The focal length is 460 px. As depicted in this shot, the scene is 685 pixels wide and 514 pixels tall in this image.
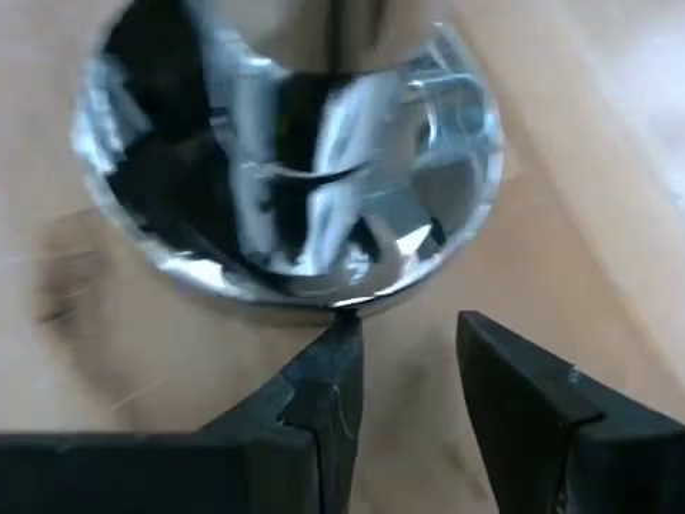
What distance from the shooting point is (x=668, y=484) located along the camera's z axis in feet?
0.137

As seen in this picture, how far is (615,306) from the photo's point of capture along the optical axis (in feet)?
0.401

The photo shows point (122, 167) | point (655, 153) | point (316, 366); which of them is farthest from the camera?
point (655, 153)

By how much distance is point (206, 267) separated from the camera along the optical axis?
3.87 inches

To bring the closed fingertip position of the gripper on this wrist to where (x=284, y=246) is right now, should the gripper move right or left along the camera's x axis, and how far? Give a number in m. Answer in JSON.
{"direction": "left", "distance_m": 0.029}

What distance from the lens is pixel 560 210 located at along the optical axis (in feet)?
0.429

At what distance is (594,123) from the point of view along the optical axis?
14.3cm

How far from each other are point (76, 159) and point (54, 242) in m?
0.021

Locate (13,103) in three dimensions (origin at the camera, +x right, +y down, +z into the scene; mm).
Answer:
(-81, -38, 120)

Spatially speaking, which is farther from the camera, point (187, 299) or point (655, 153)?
point (655, 153)

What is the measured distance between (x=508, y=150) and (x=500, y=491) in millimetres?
94

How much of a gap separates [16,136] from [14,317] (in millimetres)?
45

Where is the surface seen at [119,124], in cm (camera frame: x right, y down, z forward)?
(-4.7, -2.8, 10.2)

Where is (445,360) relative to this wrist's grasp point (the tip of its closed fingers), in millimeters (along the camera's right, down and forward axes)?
(8, 5, 4)

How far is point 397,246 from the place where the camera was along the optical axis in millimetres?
103

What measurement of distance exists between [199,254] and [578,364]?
0.315 ft

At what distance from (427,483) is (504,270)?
0.186ft

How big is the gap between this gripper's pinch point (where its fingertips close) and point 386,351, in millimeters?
7

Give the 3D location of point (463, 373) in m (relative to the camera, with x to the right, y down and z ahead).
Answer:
(0.027, 0.026, 0.101)

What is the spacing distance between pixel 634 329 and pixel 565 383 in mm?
69

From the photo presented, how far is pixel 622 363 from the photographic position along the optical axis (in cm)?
11.7

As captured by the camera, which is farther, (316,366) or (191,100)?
(191,100)

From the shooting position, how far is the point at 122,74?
0.336ft

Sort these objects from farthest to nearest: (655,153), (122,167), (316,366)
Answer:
1. (655,153)
2. (122,167)
3. (316,366)

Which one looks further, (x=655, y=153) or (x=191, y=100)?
(x=655, y=153)

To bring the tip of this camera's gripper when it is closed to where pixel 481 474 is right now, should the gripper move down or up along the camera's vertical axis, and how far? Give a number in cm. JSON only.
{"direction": "down", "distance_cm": 3.0}

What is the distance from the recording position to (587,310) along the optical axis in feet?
0.397
